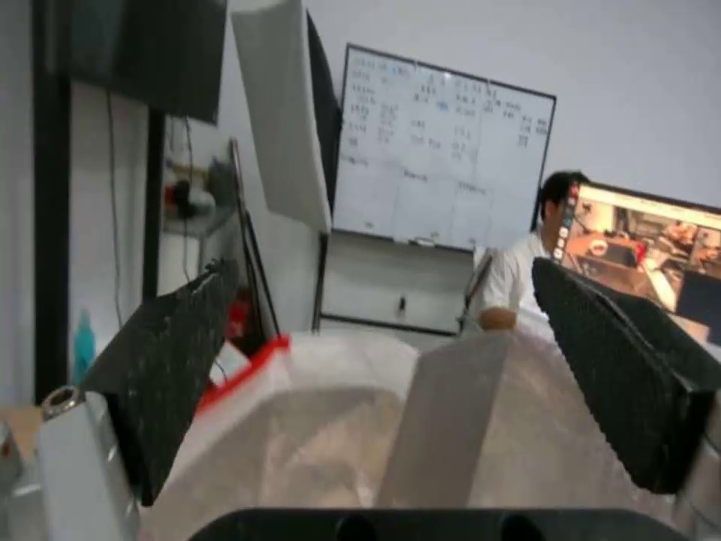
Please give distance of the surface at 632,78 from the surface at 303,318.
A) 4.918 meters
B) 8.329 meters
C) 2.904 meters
C)

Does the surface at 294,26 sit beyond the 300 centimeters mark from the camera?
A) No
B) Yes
A)

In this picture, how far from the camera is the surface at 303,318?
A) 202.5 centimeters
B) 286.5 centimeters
B)

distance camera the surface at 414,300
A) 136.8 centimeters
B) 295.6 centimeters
B)

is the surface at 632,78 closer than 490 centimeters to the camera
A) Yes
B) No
A)

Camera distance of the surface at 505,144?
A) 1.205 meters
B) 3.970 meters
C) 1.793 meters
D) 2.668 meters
D)

